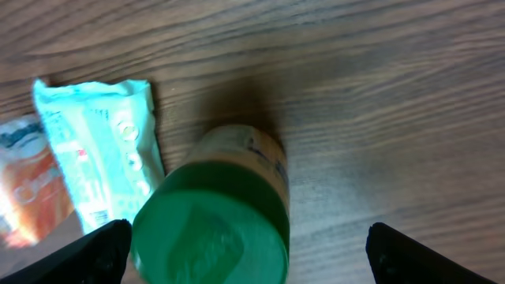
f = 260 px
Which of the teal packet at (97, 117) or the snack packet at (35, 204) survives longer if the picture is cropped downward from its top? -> The snack packet.
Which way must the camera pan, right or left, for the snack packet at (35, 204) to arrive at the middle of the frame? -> Left.
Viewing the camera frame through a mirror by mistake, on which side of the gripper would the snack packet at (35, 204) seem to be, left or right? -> Right.
